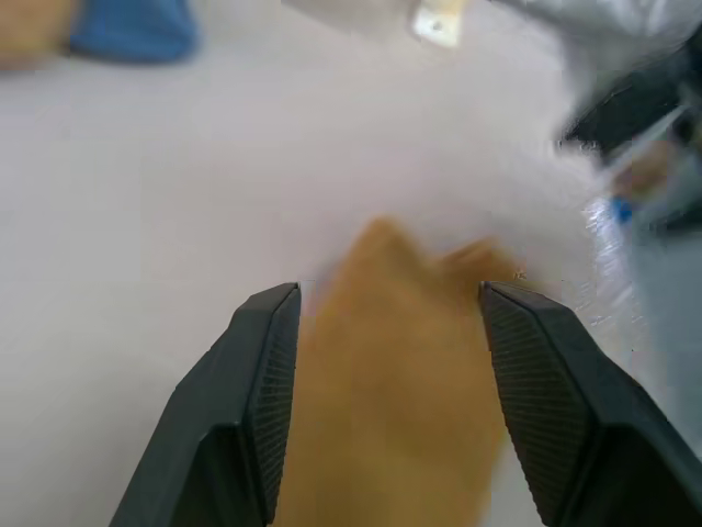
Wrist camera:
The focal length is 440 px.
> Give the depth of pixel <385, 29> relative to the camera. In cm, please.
35.5 cm
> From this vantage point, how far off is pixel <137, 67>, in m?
0.218 m
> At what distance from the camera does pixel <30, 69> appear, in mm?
192 mm
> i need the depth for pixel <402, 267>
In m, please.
0.176 m
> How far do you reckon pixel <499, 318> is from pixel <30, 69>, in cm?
22.8 cm
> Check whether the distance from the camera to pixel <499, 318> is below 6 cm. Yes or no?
No
